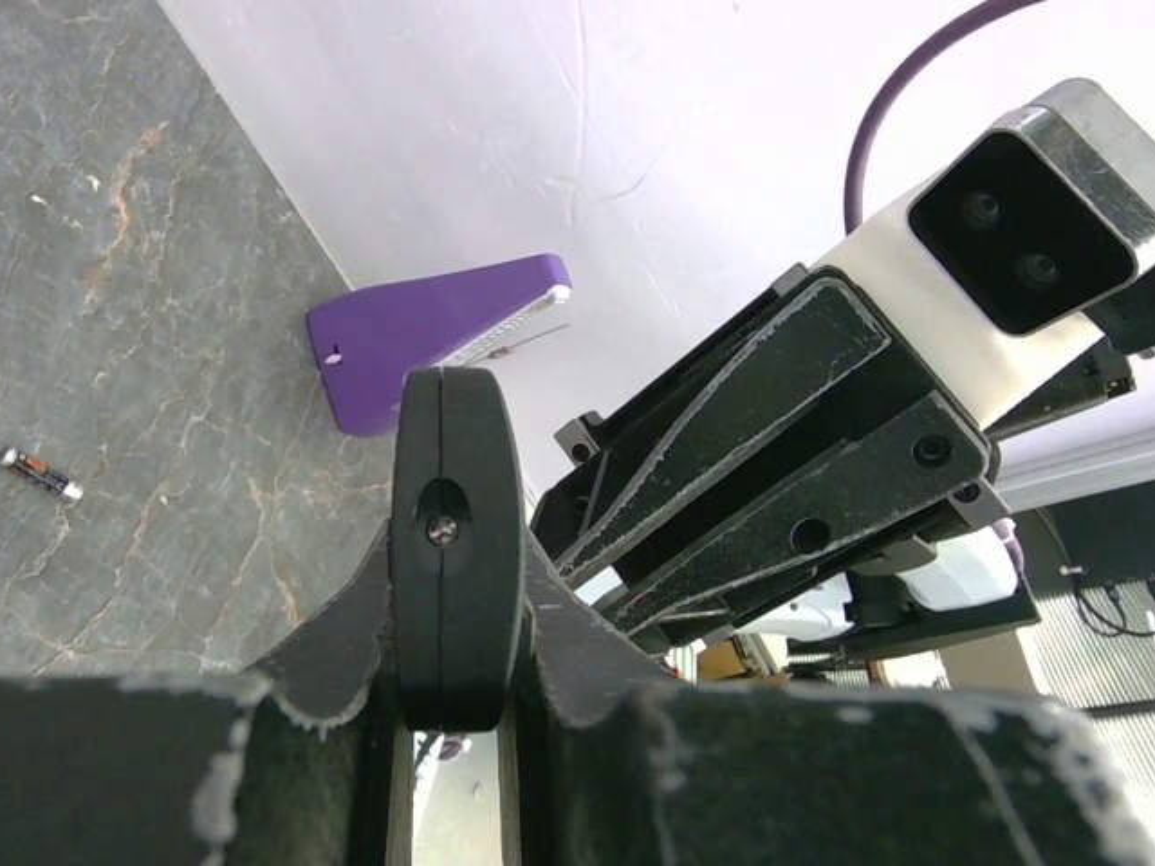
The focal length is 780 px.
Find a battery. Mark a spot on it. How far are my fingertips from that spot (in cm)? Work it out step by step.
Where the fingertips would meet: at (458, 536), depth ≈ 14.9 cm
Battery: at (15, 460), depth ≈ 37.7 cm
Forward = object depth - fingertip depth = 37.7 - 14.9 = 22.8 cm
Right of the fingertips ≈ -22.0 cm
Down from the fingertips ≈ -0.6 cm
Straight-line distance = √(forward² + right² + down²) = √(22.8² + (-22.0)² + (-0.6)²) = 31.7 cm
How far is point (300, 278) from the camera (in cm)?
63.7
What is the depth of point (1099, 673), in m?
3.43
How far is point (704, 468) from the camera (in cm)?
18.4
